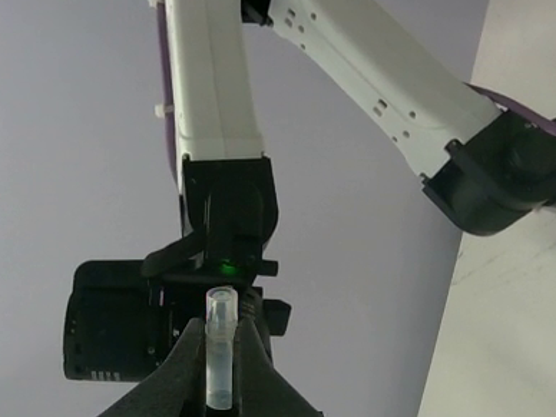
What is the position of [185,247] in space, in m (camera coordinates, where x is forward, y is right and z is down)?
(0.333, -0.056, 0.023)

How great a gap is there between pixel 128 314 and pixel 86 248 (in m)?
0.397

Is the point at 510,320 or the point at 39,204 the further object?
the point at 39,204

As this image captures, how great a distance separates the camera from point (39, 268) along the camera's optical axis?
689 millimetres

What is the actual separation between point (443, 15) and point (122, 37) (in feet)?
1.261

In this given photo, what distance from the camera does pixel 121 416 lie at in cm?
8.3

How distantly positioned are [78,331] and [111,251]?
0.392m

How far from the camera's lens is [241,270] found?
1.101 feet

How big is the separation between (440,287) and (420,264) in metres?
0.046

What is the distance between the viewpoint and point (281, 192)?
2.375 ft

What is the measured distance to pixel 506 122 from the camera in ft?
1.316

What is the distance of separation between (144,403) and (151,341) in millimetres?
243

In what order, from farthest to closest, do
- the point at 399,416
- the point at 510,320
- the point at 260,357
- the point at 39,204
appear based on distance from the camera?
the point at 399,416, the point at 39,204, the point at 510,320, the point at 260,357

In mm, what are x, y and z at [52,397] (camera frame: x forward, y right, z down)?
(721, -307, 256)

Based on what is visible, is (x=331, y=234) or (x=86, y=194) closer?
(x=86, y=194)

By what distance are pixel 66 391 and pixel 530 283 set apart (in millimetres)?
587

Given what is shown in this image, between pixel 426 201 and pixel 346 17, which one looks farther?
pixel 426 201

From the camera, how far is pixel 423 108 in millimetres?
410

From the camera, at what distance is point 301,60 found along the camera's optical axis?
0.697 metres

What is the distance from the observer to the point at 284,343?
76.5 centimetres

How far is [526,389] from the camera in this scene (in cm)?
53.8

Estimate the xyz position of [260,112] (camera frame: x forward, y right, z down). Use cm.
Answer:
(70.2, -2.3, -11.6)

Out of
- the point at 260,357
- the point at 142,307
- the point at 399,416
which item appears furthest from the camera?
the point at 399,416
